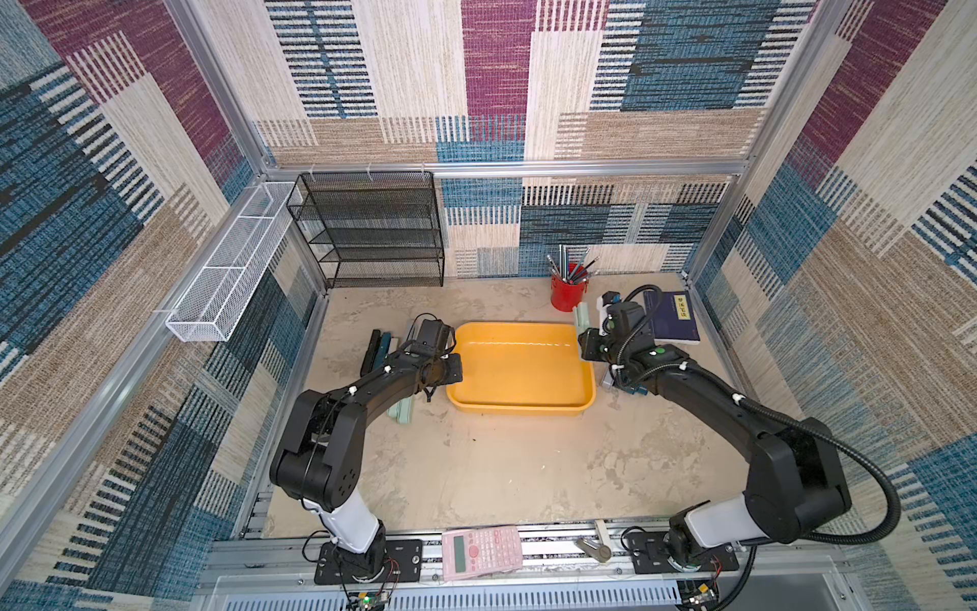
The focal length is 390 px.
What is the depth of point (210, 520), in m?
0.77
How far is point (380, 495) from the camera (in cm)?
83.4
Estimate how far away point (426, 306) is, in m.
1.17
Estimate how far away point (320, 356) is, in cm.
106.5
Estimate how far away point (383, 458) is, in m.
0.88
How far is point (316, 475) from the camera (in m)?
0.47
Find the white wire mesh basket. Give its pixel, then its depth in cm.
(211, 302), 72.2 cm
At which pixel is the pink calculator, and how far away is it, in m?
(473, 550), 0.751 m
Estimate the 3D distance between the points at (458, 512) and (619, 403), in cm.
46.1
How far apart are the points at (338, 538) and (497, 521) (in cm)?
32.6
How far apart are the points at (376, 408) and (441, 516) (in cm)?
38.2
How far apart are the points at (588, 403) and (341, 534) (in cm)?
55.8
